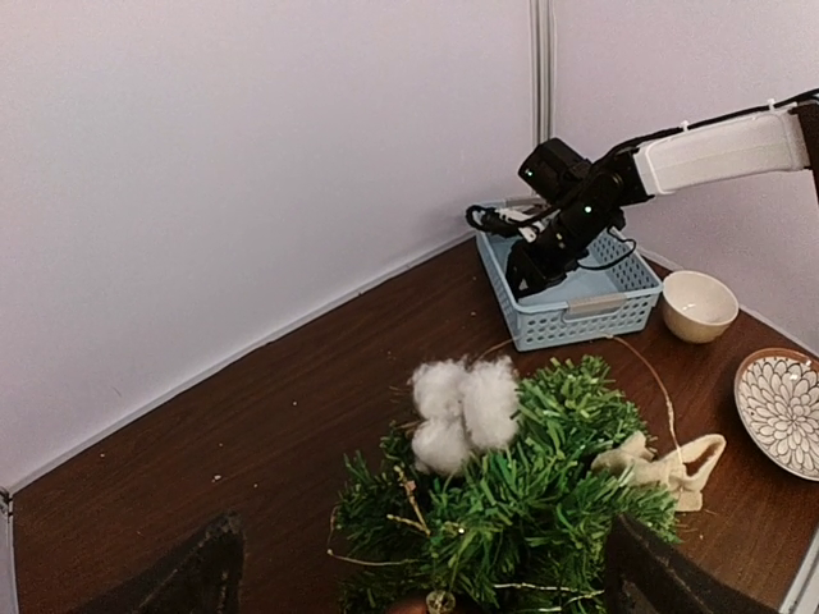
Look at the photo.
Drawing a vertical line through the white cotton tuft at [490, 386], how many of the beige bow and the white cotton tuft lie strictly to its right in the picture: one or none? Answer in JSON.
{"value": "one"}

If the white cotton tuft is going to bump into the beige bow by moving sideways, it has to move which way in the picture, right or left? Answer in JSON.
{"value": "right"}

